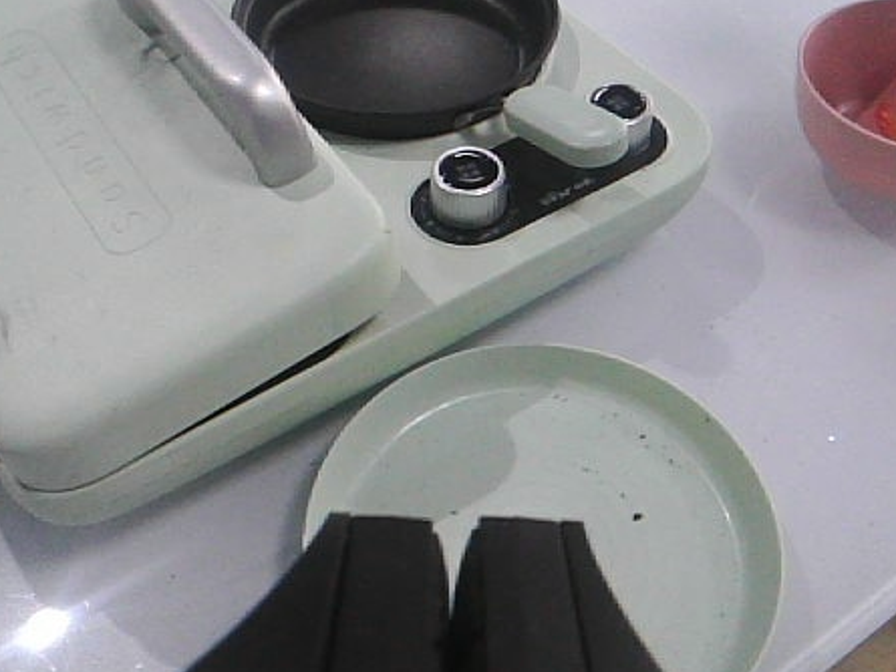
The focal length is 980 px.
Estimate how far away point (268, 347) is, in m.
0.358
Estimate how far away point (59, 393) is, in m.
0.333
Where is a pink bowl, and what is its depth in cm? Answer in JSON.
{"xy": [864, 49], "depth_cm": 54.8}
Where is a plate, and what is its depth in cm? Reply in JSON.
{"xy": [510, 431], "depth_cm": 43.2}
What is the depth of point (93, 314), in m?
0.349
